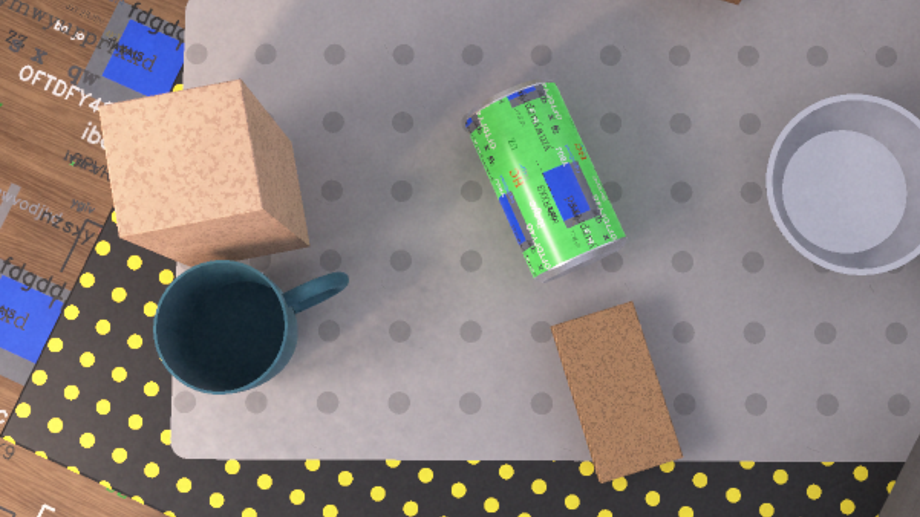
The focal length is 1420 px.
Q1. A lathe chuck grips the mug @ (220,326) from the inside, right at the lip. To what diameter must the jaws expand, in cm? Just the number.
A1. 7.8

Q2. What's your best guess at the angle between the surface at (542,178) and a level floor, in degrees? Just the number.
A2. 7

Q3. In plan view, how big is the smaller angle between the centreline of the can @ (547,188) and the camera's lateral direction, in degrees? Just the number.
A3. 66

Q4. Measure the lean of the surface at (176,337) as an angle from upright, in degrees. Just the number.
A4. 4

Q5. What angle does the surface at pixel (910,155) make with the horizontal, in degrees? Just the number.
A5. 65

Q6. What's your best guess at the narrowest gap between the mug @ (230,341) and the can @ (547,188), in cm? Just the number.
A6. 11.0

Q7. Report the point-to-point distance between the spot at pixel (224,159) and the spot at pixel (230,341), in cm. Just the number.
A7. 21.7

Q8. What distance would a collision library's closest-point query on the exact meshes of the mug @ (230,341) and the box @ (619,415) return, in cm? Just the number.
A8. 13.6

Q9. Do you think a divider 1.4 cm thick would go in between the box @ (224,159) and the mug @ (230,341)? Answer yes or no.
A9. no

